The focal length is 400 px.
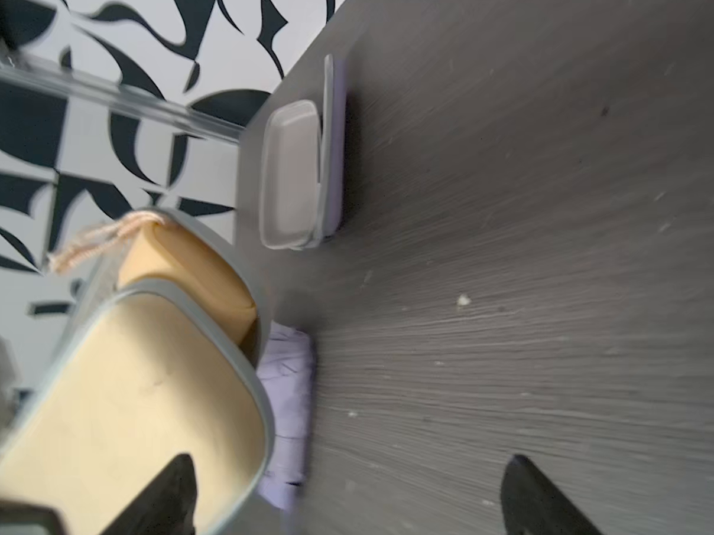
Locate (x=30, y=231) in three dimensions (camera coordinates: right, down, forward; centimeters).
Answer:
(-51.2, -5.5, 62.9)

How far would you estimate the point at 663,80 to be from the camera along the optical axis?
18.7 cm

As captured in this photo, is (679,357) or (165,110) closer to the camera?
(679,357)

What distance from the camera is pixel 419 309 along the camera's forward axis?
12.16 inches

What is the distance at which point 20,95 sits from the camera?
0.641 metres

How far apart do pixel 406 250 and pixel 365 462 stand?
0.557ft

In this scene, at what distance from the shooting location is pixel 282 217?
50.5 cm

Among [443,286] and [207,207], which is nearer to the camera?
[443,286]

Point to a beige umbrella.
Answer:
(183, 272)

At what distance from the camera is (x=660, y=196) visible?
0.184 metres

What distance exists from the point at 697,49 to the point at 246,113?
2.378ft

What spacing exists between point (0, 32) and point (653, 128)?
84.7 cm

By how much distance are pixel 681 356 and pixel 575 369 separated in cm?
4.7

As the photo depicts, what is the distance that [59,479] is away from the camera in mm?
152

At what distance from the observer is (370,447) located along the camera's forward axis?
1.106ft

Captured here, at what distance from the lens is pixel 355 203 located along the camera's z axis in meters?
0.403

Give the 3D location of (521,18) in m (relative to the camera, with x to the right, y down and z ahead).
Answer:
(0.111, -0.158, 0.260)

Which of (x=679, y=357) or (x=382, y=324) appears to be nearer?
(x=679, y=357)
